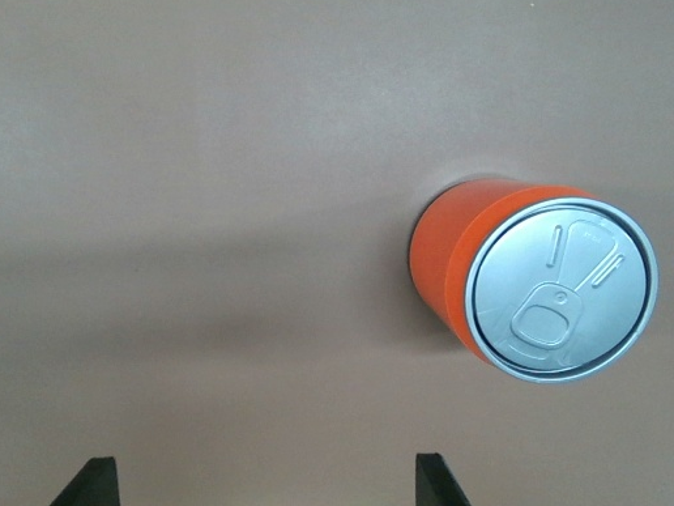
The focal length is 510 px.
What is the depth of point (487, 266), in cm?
45.7
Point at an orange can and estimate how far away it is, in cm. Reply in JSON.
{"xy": [540, 272], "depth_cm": 46.2}
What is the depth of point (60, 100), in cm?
60.0
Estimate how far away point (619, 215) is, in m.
0.45
